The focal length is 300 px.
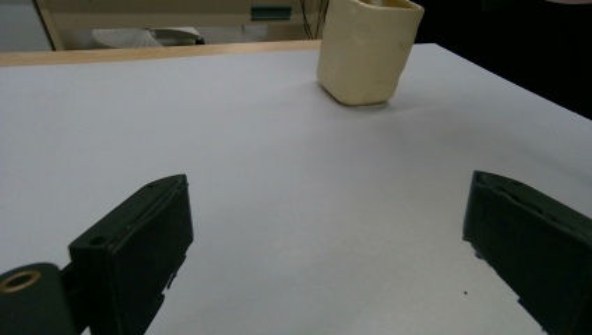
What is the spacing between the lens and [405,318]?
0.575 ft

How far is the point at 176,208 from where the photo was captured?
0.079 m

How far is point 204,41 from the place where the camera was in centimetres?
203.0

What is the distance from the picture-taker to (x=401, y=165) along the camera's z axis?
28.7 cm

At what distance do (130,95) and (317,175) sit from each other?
0.716 ft

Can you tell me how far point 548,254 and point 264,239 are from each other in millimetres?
162

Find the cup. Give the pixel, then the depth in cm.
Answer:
(366, 53), 31.1 cm

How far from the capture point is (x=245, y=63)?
416 mm

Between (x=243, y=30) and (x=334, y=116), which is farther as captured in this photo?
(x=243, y=30)

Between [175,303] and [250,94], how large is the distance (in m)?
0.247

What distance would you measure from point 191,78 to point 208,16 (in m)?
1.196

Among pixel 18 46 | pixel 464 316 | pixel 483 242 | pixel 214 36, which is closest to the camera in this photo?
pixel 483 242

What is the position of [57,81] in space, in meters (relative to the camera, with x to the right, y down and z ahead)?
(-0.253, -0.091, 0.319)

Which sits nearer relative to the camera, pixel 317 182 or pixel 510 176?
pixel 317 182

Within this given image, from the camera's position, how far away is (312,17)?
1.548 meters

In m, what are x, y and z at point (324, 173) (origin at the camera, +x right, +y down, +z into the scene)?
(0.025, 0.005, 0.263)

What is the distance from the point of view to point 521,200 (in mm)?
73

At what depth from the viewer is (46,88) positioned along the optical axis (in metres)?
0.308
